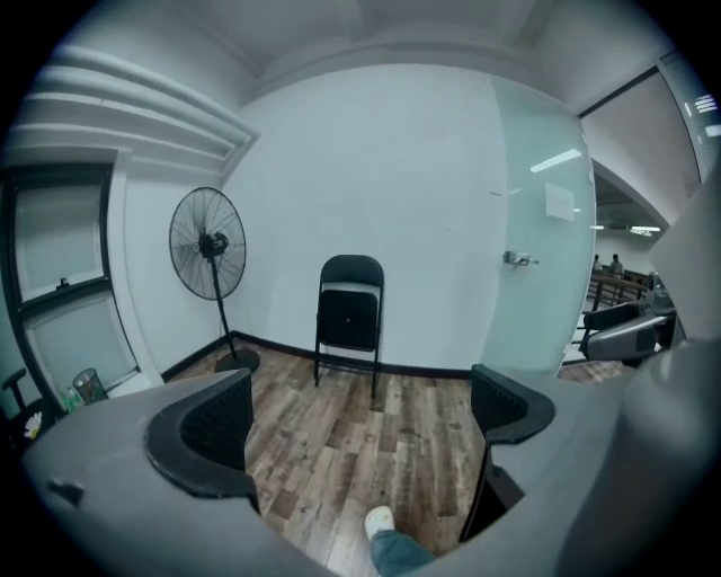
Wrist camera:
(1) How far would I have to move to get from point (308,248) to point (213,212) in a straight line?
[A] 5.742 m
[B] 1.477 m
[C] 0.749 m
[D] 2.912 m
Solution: C
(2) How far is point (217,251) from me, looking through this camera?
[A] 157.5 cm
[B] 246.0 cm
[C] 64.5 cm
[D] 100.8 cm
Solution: D
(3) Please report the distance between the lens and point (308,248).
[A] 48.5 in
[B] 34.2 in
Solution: A
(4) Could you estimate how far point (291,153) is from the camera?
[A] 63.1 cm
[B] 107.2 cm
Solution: B
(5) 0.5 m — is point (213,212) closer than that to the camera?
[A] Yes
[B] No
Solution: B
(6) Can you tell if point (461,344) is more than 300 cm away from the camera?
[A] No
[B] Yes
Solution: A
